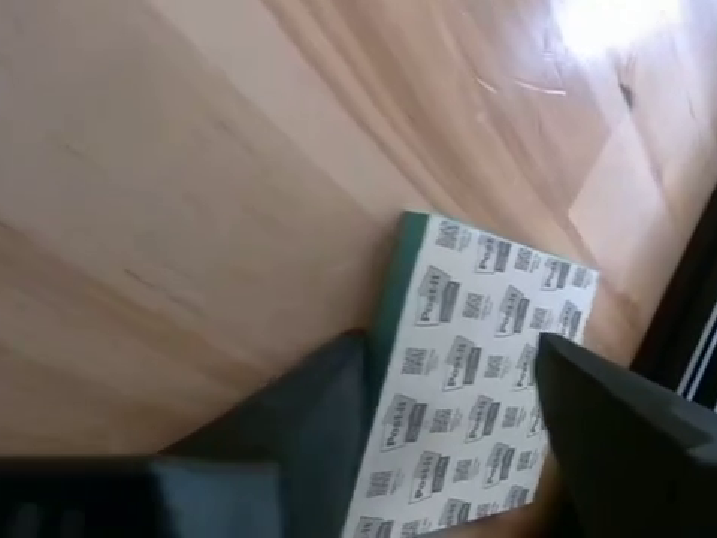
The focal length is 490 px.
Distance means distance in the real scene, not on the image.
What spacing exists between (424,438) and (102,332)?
0.216 ft

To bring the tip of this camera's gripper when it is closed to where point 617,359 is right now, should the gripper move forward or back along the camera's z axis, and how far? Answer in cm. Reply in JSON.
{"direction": "forward", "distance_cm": 4.9}

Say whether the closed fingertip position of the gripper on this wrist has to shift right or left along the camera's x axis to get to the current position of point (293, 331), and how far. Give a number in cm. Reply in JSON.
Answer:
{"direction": "left", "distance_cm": 3.1}

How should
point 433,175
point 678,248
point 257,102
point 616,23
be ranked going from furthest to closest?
point 678,248, point 616,23, point 433,175, point 257,102

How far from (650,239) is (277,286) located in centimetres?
13.2

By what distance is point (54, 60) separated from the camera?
0.055m

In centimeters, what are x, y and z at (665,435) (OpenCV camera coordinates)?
(4.0, 2.2, 5.9)

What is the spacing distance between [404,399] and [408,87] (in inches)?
2.29

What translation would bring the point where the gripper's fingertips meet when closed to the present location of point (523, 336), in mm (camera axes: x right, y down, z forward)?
(20, -2, 10)

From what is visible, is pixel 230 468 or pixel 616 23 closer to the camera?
pixel 230 468

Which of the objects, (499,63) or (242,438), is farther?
(499,63)

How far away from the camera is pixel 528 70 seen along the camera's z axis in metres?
0.099

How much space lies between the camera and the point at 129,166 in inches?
2.43

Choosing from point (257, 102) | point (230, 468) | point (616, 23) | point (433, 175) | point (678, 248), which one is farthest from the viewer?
point (678, 248)

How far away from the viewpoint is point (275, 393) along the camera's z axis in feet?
0.255

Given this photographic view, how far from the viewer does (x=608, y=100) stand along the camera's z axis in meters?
0.119

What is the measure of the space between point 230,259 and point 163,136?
19 mm

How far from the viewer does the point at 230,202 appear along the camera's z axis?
0.229 ft

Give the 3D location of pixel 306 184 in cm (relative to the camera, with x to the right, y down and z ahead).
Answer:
(-0.8, -1.3, 7.6)

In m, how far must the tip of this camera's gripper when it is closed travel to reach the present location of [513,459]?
0.044

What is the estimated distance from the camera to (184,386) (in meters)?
0.073

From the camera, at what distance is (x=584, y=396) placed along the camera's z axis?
0.257 feet

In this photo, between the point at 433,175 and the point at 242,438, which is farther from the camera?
the point at 433,175

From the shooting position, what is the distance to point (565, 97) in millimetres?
108

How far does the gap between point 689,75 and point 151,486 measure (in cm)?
17.6

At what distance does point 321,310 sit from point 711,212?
0.172 m

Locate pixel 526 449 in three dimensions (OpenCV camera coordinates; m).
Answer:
(0.047, 0.050, 0.131)
